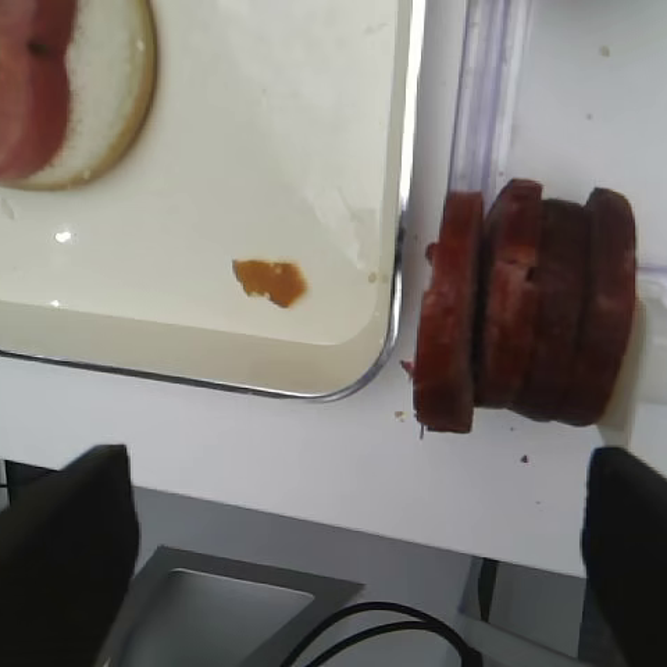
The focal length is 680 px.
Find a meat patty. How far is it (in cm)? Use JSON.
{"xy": [442, 368], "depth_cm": 14.9}
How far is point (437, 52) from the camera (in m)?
0.198
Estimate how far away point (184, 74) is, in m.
0.213
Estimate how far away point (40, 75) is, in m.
0.200
